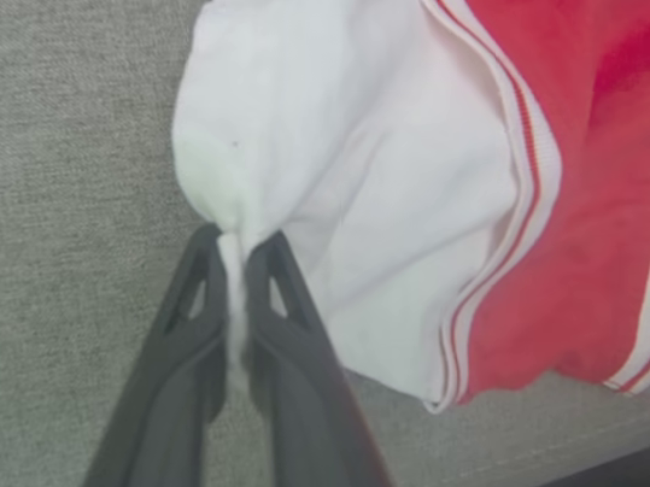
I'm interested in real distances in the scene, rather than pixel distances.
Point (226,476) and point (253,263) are eighty-nine millimetres apart.
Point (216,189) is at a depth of one hundred one millimetres.
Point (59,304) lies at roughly one hundred forty-five millimetres from the camera.
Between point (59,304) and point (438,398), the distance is one hundred four millimetres.
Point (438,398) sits one hundred sixty-nine millimetres from the camera.
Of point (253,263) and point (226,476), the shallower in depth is point (253,263).
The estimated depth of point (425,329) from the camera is one hundred sixty-three millimetres.
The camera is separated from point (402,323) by one hundred sixty millimetres.
